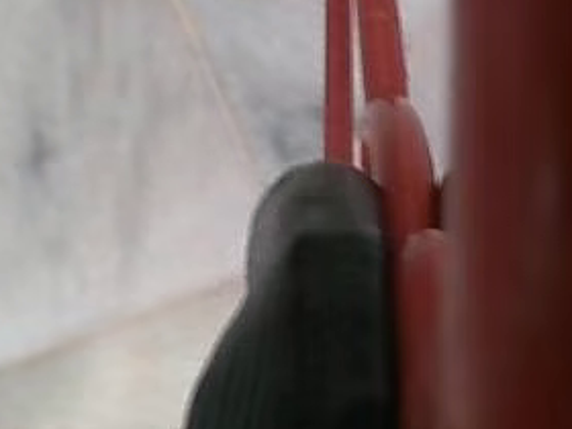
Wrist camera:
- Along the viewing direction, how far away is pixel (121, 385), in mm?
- Somewhere near 717 millimetres.
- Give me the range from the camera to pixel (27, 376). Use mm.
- 733 millimetres.
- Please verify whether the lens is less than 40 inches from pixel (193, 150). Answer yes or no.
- yes
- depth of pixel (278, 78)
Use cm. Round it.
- Roughly 65 centimetres from the viewpoint.
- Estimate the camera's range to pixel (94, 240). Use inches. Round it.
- Roughly 28 inches.
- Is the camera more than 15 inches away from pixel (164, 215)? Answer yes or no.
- yes
